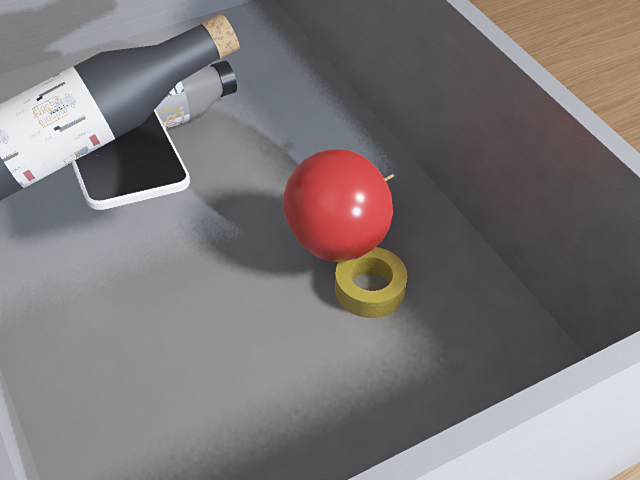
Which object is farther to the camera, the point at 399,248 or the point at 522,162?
the point at 399,248

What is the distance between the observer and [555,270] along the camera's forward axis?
622 millimetres

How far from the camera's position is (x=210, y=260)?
677 mm

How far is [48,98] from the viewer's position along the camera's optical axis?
0.61 meters

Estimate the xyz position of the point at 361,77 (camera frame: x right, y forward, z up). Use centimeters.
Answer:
(3.8, 79.0, 14.8)

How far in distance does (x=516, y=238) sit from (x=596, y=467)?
18.8 centimetres

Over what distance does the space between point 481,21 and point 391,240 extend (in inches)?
7.26

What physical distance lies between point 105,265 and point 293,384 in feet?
0.59

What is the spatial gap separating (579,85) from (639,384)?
1.466 feet

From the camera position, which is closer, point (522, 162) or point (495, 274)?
point (522, 162)

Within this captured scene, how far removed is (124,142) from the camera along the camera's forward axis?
25.99 inches

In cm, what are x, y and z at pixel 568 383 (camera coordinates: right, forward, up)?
(11.9, 41.7, -6.9)

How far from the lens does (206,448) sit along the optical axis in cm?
57.3

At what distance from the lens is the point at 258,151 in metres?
0.76

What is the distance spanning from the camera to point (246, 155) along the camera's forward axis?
75.4 cm

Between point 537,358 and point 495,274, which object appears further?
point 495,274

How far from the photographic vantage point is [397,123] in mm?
759

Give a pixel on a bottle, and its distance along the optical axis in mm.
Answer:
[99, 101], 618 mm
